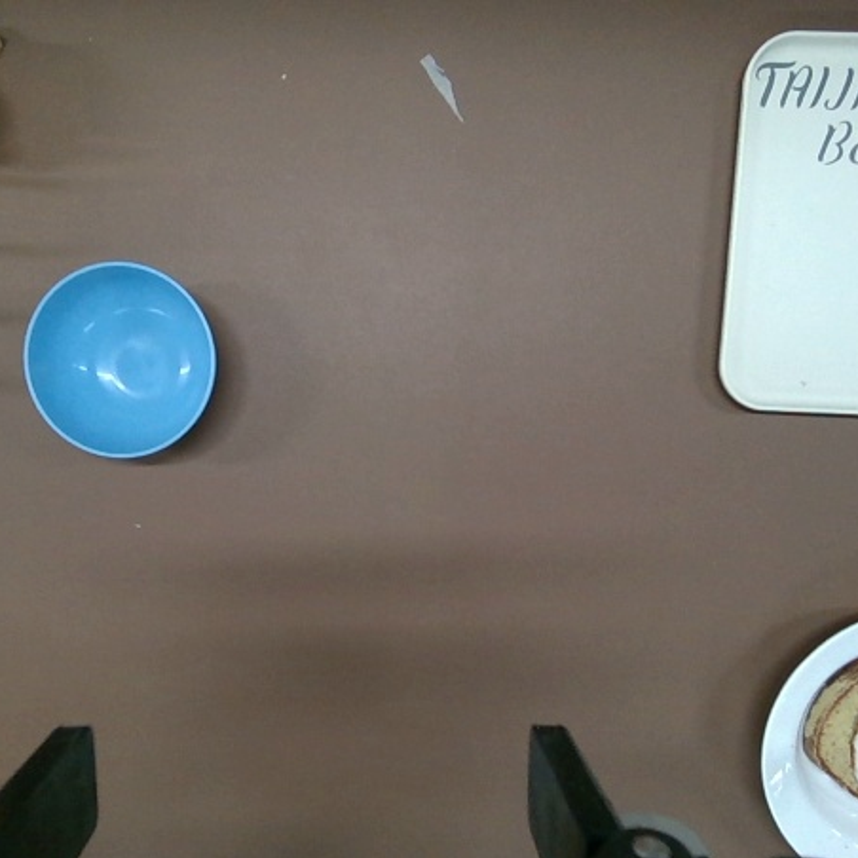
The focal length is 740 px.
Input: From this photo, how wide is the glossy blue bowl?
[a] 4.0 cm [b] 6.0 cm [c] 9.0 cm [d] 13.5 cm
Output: [d]
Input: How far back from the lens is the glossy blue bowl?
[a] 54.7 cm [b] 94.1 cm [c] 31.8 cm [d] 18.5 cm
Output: [a]
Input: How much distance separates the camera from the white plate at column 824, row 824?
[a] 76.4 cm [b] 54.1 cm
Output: [b]
